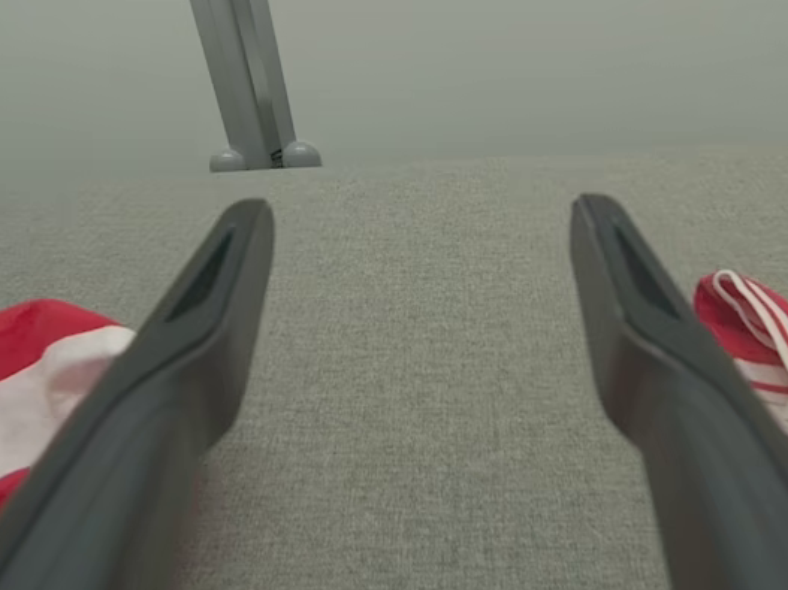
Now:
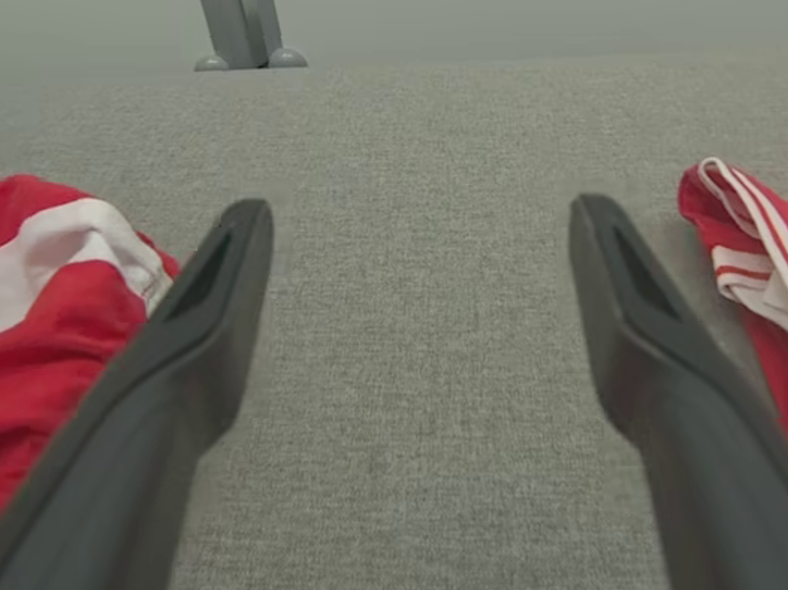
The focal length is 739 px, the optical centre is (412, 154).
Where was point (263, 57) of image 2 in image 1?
[277, 148]
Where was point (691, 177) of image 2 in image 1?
[705, 286]
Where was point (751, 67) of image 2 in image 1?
[759, 163]
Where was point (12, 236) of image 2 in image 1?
[35, 360]
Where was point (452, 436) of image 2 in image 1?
[475, 566]
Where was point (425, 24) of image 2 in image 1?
[435, 116]
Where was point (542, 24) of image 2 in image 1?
[550, 114]
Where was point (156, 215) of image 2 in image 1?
hidden
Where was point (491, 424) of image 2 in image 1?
[514, 552]
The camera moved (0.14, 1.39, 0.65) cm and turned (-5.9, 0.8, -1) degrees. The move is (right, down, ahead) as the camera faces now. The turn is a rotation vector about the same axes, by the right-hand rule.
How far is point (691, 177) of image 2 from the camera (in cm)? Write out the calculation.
In image 1: (705, 286)
Lens distortion: small
Without the rotation = (705, 286) rotated by (5.9, -0.8, 1) degrees = (688, 213)
Disparity in y = 213 − 177 = 36 px
Pixels from centre = 213 − 154 = 59 px
Depth = (focal length × move down − pixels from centre × move ahead) / disparity = (739 × 1.39 − 59 × 0.65) / 36 = (1027.21 − 38.35) / 36 = 988.86 / 36 = 27.5 cm
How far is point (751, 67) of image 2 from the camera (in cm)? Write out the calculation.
In image 1: (759, 163)
Lens distortion: small
Without the rotation = (759, 163) rotated by (5.9, -0.8, 1) degrees = (748, 93)
Disparity in y = 93 − 67 = 26 px
Pixels from centre = 93 − 154 = -61 px
Depth = (focal length × move down − pixels from centre × move ahead) / disparity = (739 × 1.39 − (-61) × 0.65) / 26 = (1027.21 − (-39.65)) / 26 = 1066.86 / 26 = 41.0 cm
